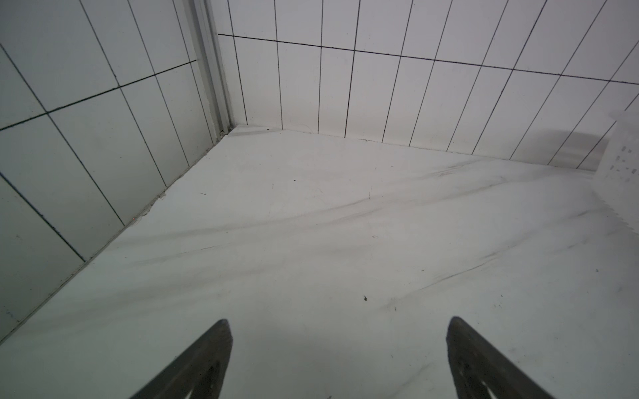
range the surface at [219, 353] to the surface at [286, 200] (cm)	19.1
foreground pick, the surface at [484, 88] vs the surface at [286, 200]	surface at [286, 200]
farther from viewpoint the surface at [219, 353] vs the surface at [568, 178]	surface at [568, 178]
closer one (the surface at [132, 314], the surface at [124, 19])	surface at [132, 314]
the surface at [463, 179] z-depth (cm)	33.8
